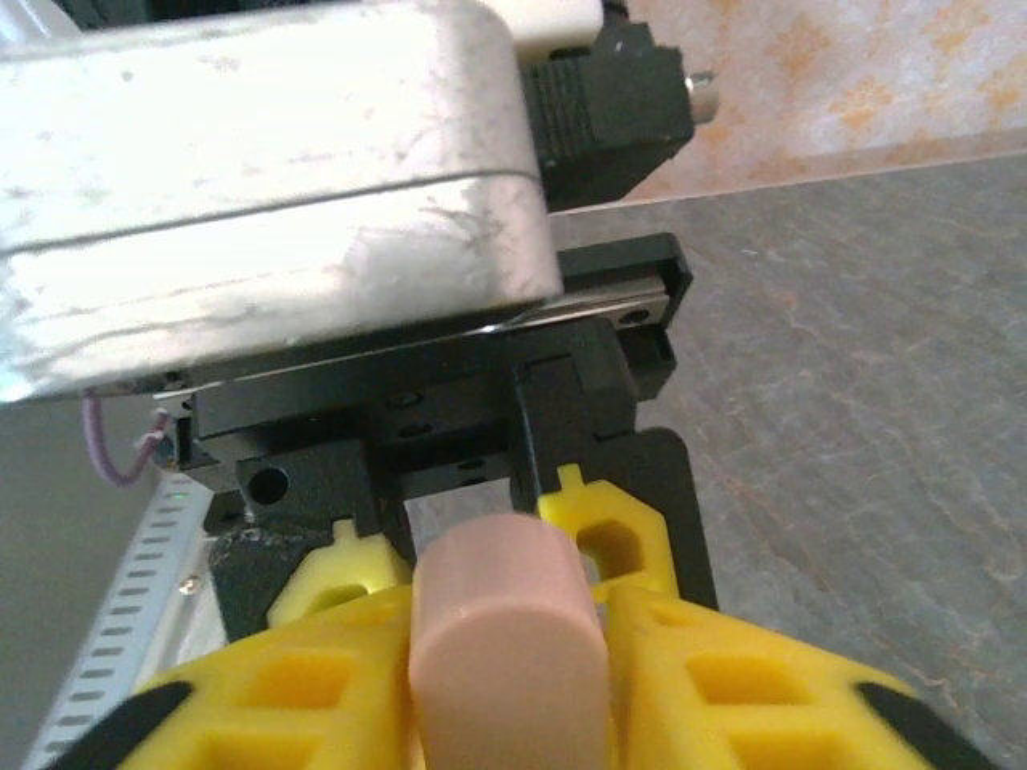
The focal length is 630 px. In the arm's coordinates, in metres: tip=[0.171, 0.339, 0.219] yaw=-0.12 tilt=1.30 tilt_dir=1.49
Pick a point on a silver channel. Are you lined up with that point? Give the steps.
Silver channel: at (230, 185)
Going straight down, the gripper lands at: (522, 615)
Error right in the image ≈ -0.011 m
Error up in the image ≈ -0.006 m (as if seen from straight overhead; perspective puts the point's pixel above the landing spot)
Image right, in the arm's axes = (cos(yaw), sin(yaw)) = (cos(-0.12), sin(-0.12)) = (0.993, -0.120)
Image up, in the arm's axes = (-sin(yaw), cos(yaw)) = (0.120, 0.993)
Move = error right × image right + error up × image up = -0.011 × (0.993, -0.120) + (-0.006) × (0.120, 0.993) = (-0.012, -0.005) m
Target = tip + move = (0.171, 0.339) + (-0.012, -0.005) = (0.159, 0.334) m
Length of the move = √((-0.012)² + (-0.005)²) = 0.013 m
Lined up (within 0.02 m)? 0.013 < 0.02, so yes
